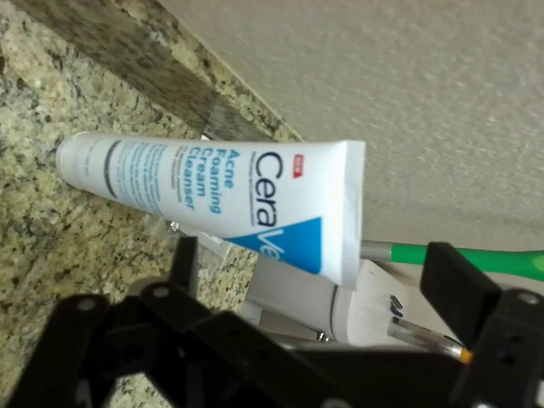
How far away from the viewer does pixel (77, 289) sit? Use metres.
Looks like 0.285 m.
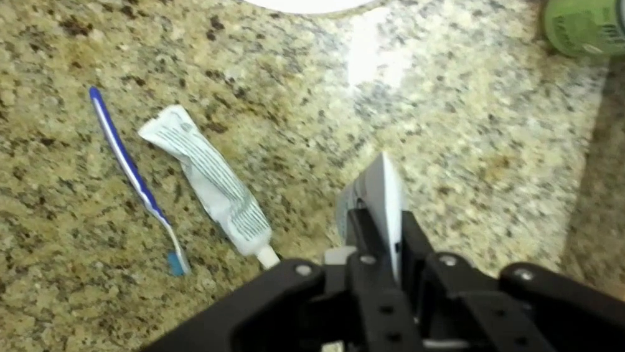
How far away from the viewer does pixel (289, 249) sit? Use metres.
Looks like 0.438 m.
